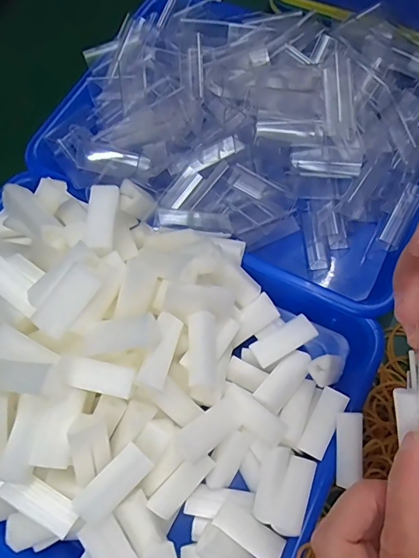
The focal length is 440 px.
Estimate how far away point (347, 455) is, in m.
0.276
